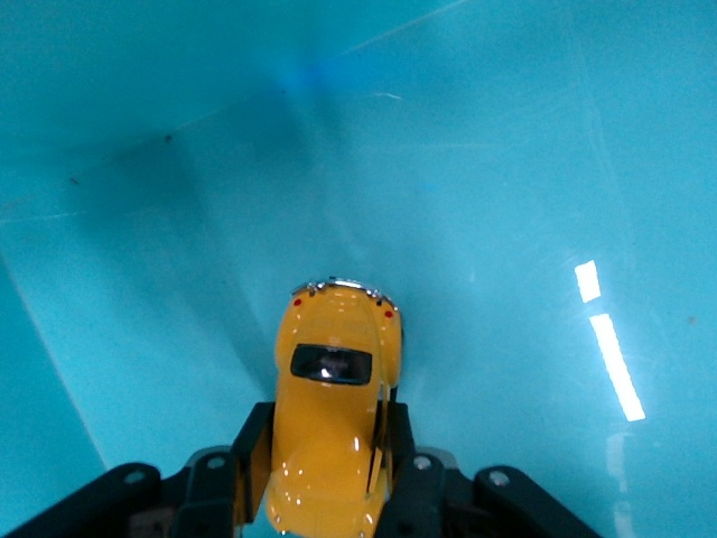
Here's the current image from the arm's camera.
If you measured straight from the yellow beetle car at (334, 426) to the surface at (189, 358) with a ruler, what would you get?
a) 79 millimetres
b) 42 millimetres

a

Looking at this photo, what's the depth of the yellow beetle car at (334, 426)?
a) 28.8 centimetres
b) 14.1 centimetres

b

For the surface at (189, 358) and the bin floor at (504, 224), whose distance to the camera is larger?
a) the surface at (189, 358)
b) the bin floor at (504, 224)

a

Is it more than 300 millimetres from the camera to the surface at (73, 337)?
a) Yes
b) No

b

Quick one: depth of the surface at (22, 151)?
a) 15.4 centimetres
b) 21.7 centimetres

a

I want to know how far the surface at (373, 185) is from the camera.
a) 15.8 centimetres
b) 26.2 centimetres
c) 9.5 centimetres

a

